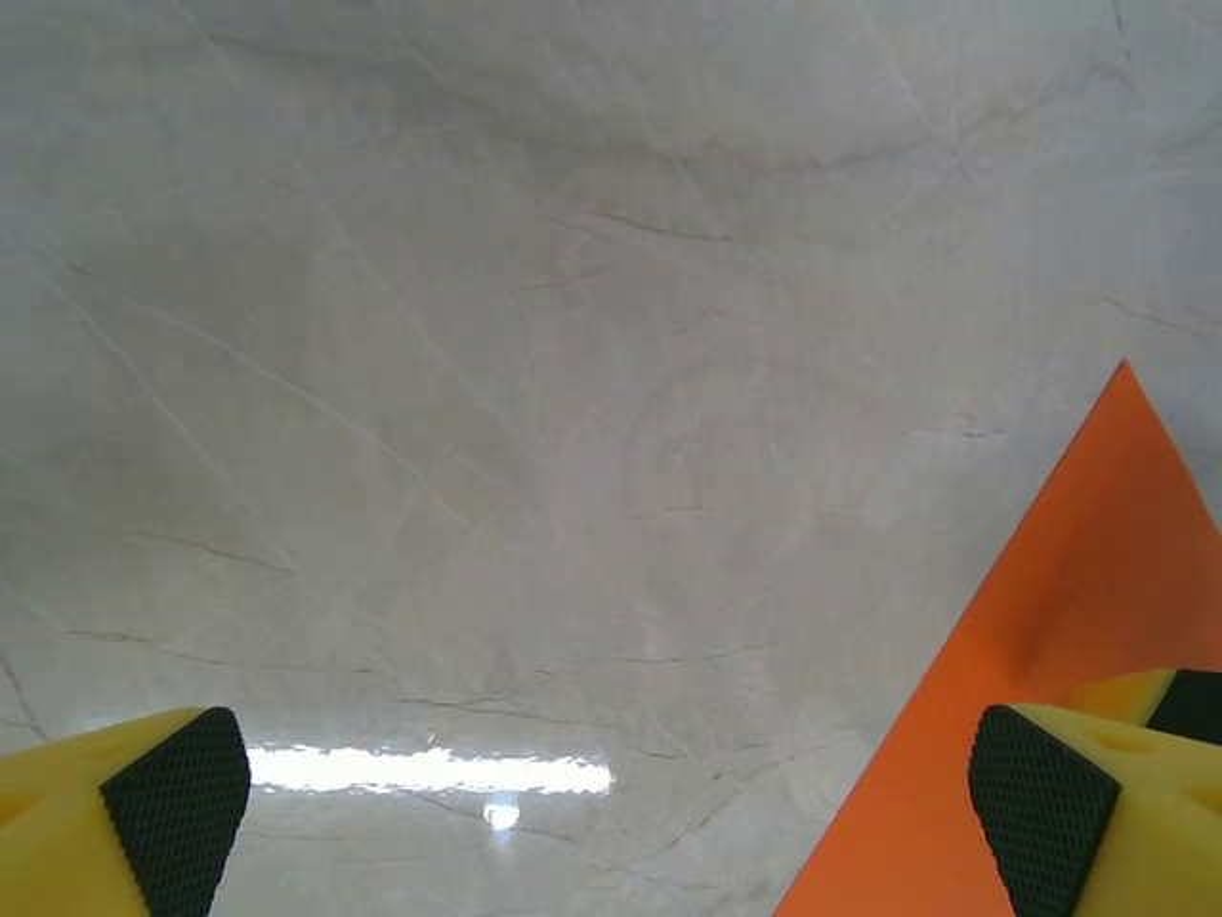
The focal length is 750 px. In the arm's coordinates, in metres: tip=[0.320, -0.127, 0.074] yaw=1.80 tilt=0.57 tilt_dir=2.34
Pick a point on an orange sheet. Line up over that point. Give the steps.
Orange sheet: pixel (1104, 583)
Going straight down, the gripper lands at: (460, 605)
Gap right in the picture ~ 0.212 m
Gap up in the picture ~ -0.031 m, ignoring height (the point only appears above the landing spot because of the viewpoint)
Picture right, in the arm's axes = (cos(yaw), sin(yaw)) = (cos(1.80), sin(1.80)) = (-0.227, 0.974)
Picture up, in the arm's axes = (-sin(yaw), cos(yaw)) = (-0.974, -0.227)
Move = gap right * picture right + gap up * picture up = 0.212 * (-0.227, 0.974) + (-0.031) * (-0.974, -0.227) = (-0.018, 0.214) m
Goal = tip + move = (0.320, -0.127) + (-0.018, 0.214) = (0.302, 0.087) m
Distance to move = sqrt((-0.018)**2 + 0.214**2) = 0.215 m
Already lined up (within 0.02 m)? 0.215 >= 0.02, so no
